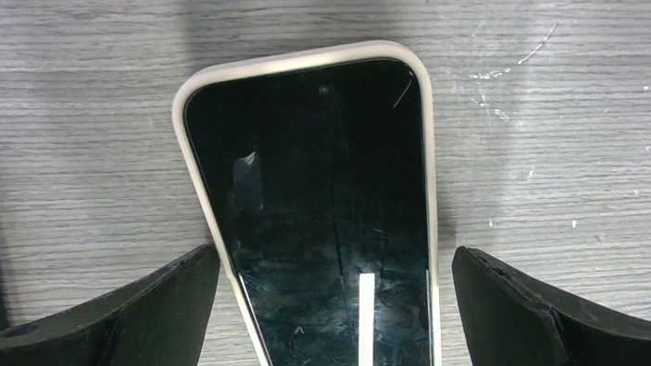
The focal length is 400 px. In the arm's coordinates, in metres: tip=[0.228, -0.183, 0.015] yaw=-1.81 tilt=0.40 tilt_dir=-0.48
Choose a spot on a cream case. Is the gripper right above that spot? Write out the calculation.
Cream case: pixel (314, 217)
Spot straight below the gripper: (340, 257)
Gap right in the image ≈ -0.009 m
Gap up in the image ≈ 0.020 m
Image right, in the arm's axes = (cos(yaw), sin(yaw)) = (cos(-1.81), sin(-1.81)) = (-0.237, -0.972)
Image up, in the arm's axes = (-sin(yaw), cos(yaw)) = (0.972, -0.237)
Move = gap right × image right + gap up × image up = -0.009 × (-0.237, -0.972) + 0.020 × (0.972, -0.237) = (0.022, 0.004) m
Target = tip + move = (0.228, -0.183) + (0.022, 0.004) = (0.250, -0.179) m
Distance to move = √(0.022² + 0.004²) = 0.022 m
Lined up (within 0.02 m)? 0.022 ≥ 0.02, so no
